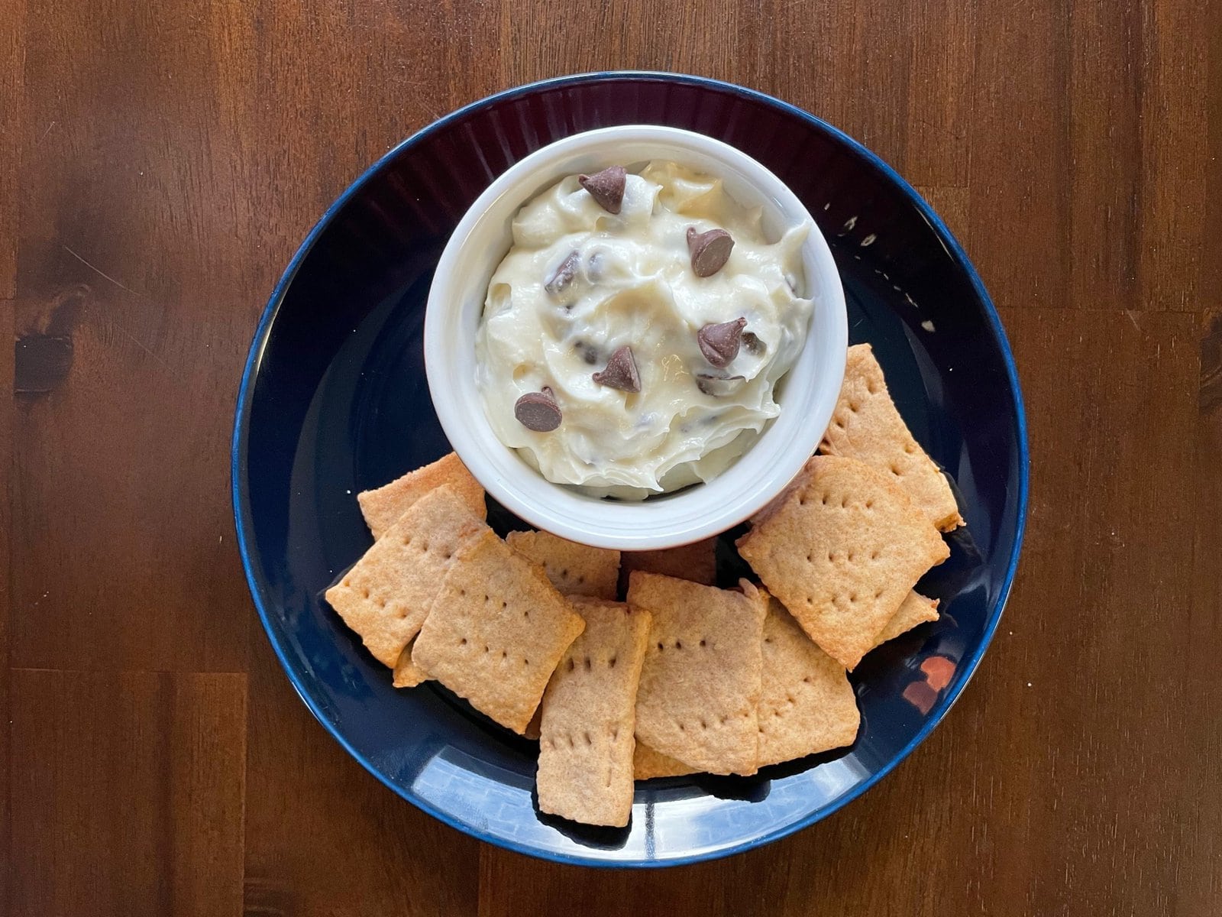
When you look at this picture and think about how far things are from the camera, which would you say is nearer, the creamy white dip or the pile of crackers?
the creamy white dip
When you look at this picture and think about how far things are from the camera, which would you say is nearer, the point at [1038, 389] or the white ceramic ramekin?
the white ceramic ramekin
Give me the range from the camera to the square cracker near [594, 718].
320 mm
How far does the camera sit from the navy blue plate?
331 mm
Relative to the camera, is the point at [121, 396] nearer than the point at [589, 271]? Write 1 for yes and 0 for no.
0
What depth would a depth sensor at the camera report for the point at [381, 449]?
331 mm
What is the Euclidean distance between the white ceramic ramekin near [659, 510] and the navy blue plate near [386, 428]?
77 mm
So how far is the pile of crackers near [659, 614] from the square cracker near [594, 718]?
29 mm
